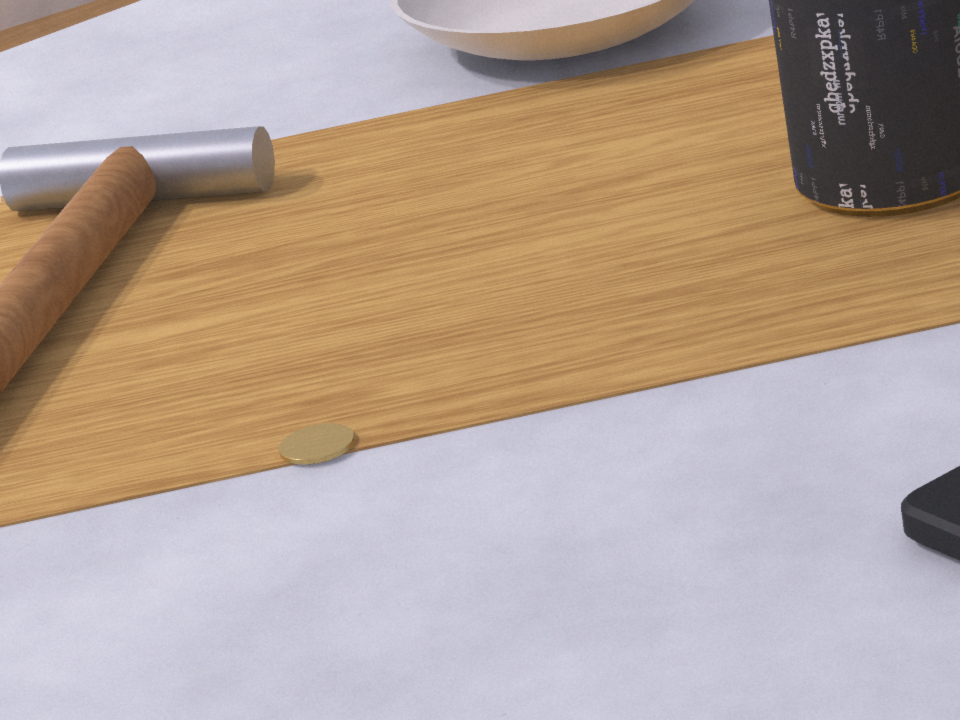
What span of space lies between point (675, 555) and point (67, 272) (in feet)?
1.091

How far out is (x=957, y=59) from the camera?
1.098 metres

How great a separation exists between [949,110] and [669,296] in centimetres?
12.2

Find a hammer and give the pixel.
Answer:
(105, 211)

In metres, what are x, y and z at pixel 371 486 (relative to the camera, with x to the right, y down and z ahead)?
(-0.035, 0.041, 0.996)

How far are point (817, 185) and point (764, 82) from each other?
148 mm

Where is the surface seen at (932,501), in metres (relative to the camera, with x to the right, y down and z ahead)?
(0.131, 0.041, 0.895)

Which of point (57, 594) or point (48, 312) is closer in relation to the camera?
point (57, 594)

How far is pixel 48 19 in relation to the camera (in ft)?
12.223

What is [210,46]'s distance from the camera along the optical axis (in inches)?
56.53

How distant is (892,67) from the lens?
42.87 inches

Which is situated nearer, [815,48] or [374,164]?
[815,48]

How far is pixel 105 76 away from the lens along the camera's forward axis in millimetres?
1423

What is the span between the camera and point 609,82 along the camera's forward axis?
1.295 meters

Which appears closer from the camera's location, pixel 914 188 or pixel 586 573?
pixel 586 573

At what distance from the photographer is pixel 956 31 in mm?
1094

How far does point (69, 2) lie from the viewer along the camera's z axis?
12.294 feet

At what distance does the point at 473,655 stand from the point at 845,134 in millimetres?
303
